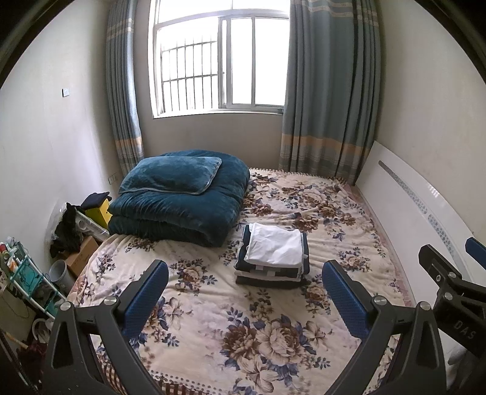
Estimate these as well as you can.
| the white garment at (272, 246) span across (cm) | 20.9 |
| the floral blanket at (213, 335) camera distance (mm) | 540 |
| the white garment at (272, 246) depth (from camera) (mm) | 689 |
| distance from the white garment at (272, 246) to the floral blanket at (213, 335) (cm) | 40.9 |
